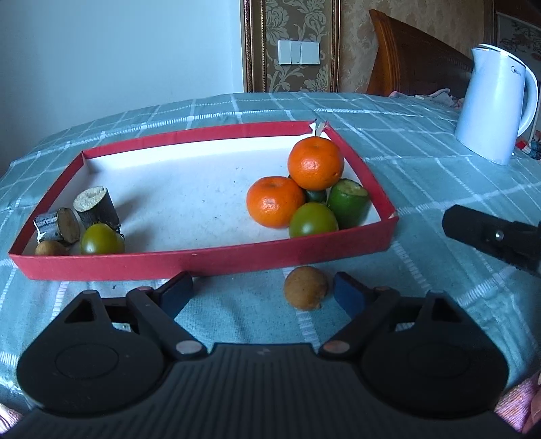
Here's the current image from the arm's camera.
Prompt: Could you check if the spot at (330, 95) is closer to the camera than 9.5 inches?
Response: nope

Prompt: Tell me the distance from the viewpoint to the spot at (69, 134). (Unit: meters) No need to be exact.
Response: 0.46 meters

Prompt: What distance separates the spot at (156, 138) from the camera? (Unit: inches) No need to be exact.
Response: 11 inches

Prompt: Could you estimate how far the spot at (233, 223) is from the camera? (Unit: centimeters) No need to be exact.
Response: 21 centimeters

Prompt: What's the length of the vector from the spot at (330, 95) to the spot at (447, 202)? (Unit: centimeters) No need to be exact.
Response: 45 centimeters

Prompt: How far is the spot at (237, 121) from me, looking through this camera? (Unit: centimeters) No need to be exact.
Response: 42 centimeters

